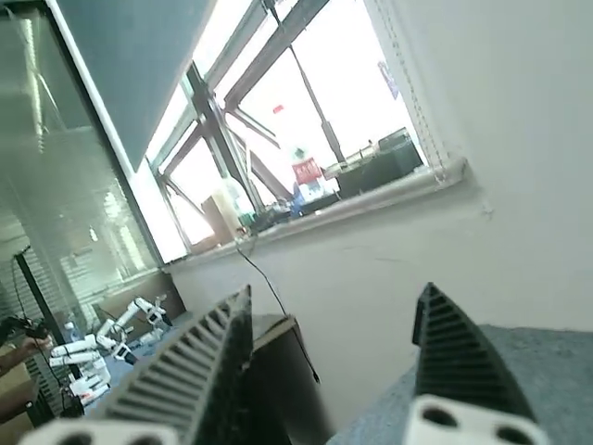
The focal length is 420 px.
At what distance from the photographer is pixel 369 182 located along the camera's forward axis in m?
0.991

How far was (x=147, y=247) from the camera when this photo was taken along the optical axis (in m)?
2.383

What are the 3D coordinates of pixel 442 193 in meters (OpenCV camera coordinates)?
(0.264, -0.054, 0.746)

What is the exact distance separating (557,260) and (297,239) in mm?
706

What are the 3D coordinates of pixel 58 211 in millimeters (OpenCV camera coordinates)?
(-1248, -62, 2228)

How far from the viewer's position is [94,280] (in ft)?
7.397

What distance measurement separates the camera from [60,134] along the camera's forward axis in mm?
2281

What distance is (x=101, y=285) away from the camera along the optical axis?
89.04 inches

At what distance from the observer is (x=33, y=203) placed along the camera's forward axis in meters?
2.182

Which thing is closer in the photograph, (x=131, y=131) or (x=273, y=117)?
(x=273, y=117)

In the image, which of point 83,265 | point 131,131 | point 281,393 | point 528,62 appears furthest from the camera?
point 83,265

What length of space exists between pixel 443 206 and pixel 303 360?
854 millimetres

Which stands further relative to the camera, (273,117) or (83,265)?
(83,265)

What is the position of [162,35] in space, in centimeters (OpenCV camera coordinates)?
(-43.1, -61.5, 137.6)

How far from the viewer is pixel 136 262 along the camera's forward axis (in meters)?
2.358

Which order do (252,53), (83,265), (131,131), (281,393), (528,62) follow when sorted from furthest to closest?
(83,265) > (131,131) > (281,393) > (252,53) > (528,62)

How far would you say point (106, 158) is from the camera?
7.747ft

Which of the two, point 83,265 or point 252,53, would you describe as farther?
point 83,265

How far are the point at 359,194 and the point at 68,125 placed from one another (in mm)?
1953

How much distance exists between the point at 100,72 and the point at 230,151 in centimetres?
97.1

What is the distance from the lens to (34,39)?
228.5cm

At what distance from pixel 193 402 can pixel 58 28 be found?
9.344 ft

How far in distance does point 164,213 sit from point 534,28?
2.128 m
